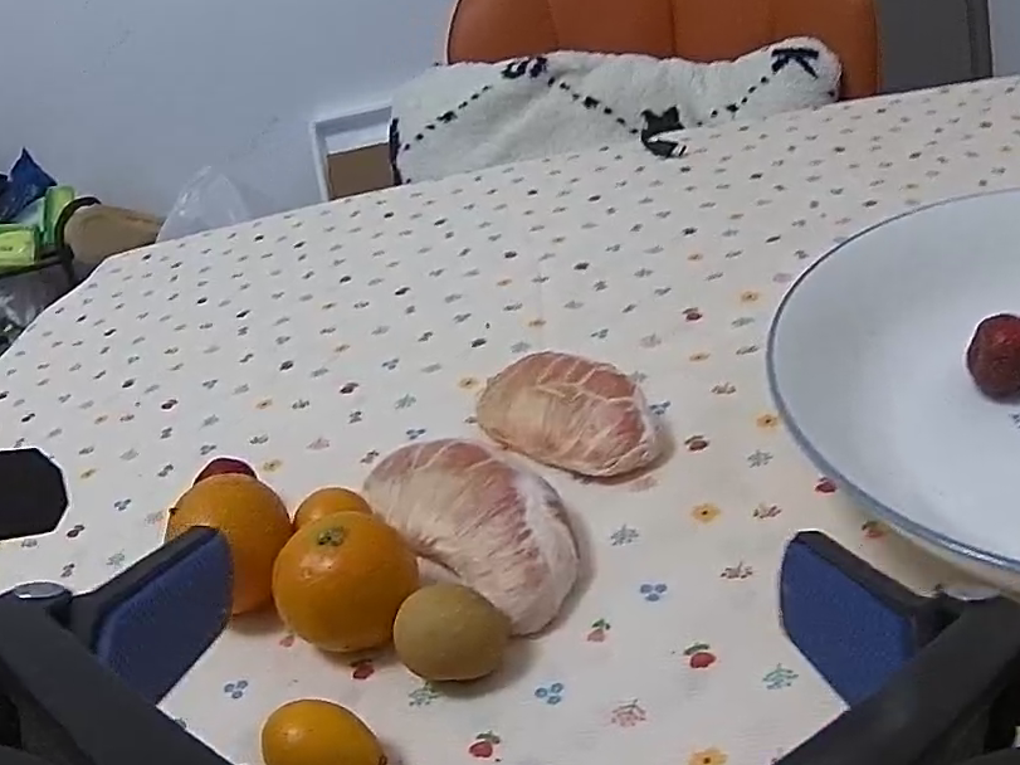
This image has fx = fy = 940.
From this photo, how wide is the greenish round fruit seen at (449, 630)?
It's about 2.9 centimetres across.

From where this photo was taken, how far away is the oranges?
Depth: 23.4 centimetres.

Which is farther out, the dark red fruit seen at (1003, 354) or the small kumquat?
The dark red fruit is deeper.

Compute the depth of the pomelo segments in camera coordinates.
It's about 25.6 centimetres away.

